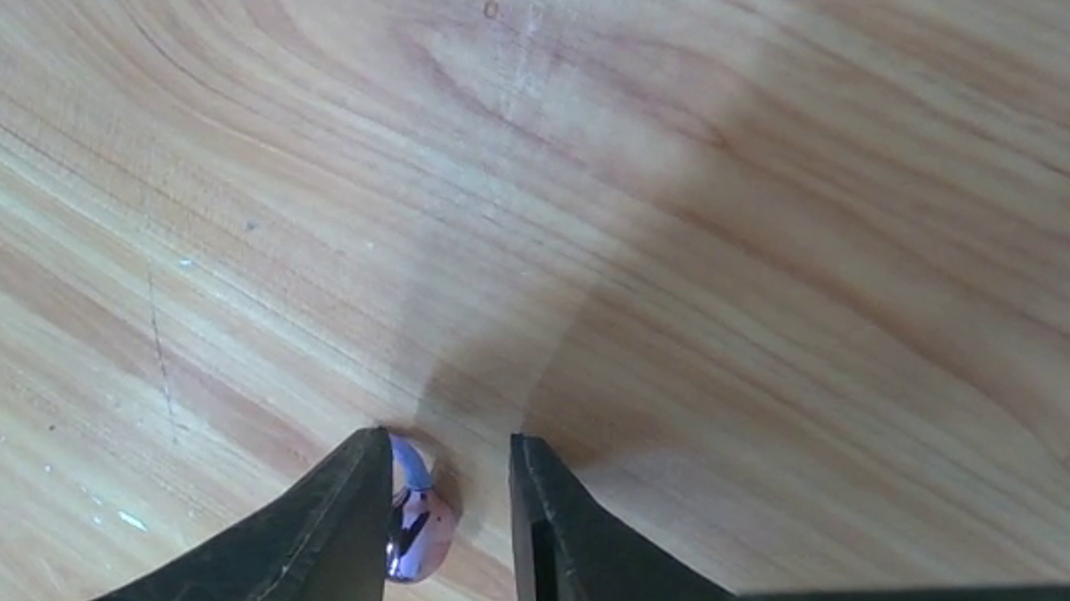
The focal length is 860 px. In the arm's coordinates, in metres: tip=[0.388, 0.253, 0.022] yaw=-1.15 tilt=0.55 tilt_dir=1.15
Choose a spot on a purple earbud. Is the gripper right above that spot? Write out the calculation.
Purple earbud: at (423, 514)
Going straight down, the gripper lands at: (468, 434)
Offset right in the image ≈ -0.008 m
Offset up in the image ≈ -0.017 m
Image right, in the arm's axes = (cos(yaw), sin(yaw)) = (cos(-1.15), sin(-1.15)) = (0.408, -0.913)
Image up, in the arm's axes = (-sin(yaw), cos(yaw)) = (0.913, 0.408)
Move = offset right * image right + offset up * image up = -0.008 * (0.408, -0.913) + (-0.017) * (0.913, 0.408) = (-0.019, 0.000) m
Target = tip + move = (0.388, 0.253) + (-0.019, 0.000) = (0.369, 0.253) m
Distance to move = sqrt((-0.019)^2 + 0.000^2) = 0.019 m
Lined up (within 0.02 m)? 0.019 < 0.02, so yes
